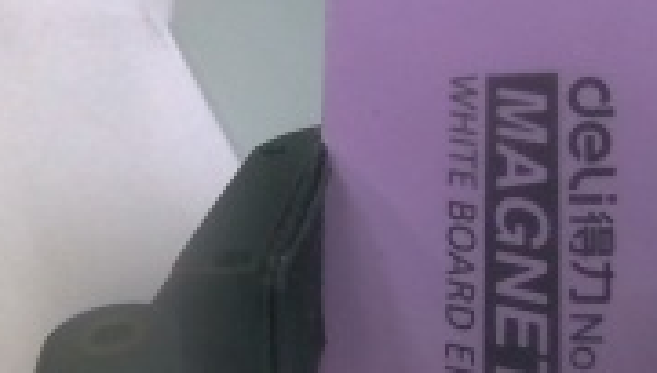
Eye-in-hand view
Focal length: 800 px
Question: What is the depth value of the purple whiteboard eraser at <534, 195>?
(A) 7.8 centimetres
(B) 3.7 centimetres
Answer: A

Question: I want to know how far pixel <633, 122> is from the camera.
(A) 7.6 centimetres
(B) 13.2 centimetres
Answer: A

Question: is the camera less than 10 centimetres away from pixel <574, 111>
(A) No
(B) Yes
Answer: B

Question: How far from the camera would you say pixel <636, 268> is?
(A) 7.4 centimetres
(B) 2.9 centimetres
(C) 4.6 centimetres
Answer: A

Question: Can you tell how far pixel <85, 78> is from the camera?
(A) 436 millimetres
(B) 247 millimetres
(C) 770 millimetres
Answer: B

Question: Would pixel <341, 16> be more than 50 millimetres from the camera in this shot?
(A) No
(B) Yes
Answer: B

